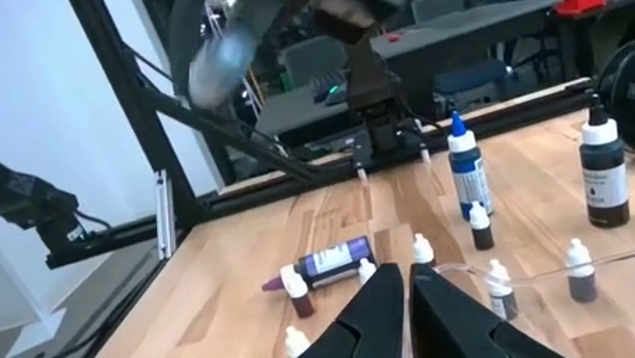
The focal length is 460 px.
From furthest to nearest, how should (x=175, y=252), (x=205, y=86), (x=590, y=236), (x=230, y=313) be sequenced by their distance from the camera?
(x=175, y=252)
(x=230, y=313)
(x=590, y=236)
(x=205, y=86)

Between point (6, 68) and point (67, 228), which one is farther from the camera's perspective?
point (6, 68)

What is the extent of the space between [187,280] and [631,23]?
9.519ft

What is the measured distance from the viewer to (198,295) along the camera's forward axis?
0.559 m

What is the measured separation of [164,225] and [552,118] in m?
0.645

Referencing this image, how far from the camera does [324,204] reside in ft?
2.297

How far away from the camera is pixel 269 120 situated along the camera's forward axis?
1242mm

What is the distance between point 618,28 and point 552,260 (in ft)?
9.313

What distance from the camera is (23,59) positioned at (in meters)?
2.967

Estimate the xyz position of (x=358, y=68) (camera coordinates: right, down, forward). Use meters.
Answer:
(0.062, -0.163, 0.683)

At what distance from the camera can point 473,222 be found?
0.426 m

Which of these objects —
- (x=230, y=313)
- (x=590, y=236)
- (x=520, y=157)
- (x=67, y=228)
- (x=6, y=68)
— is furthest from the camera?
(x=6, y=68)

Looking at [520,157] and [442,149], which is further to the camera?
[442,149]

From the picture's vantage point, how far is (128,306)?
602mm

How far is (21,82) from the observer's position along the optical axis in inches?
116.08

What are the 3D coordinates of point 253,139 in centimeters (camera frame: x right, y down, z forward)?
(-10.4, -6.4, 77.5)

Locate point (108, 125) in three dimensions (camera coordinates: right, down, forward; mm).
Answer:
(-1437, -363, 3362)

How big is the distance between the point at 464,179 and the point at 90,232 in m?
0.725

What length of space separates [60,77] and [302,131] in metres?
2.656

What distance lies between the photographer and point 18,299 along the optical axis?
9.566 ft

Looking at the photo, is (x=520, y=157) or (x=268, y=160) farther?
(x=268, y=160)

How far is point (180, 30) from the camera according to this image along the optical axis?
8.19 inches

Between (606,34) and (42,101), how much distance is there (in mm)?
3456
